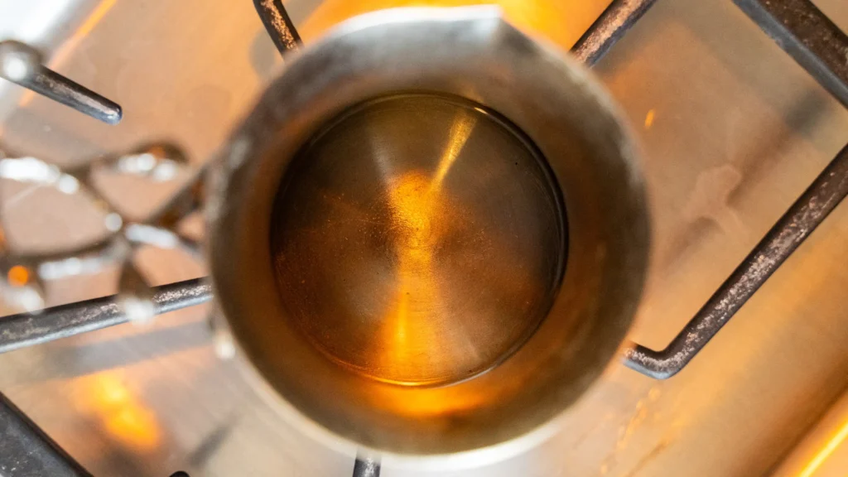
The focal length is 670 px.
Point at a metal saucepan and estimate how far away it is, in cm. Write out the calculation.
Position in the image: (428, 232)
Edges: (347, 442), (506, 25)
Size in pixels = √((506 − 347)² + (442 − 25)²) = 446 px
Actual size ≈ 10.0 cm
Distance from the camera = focal length × actual size ÷ size in pixels = 670 × 10.0 ÷ 446 = 15.0 cm
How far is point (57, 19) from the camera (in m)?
0.152
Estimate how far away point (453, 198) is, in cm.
15.5
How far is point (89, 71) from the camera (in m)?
0.153
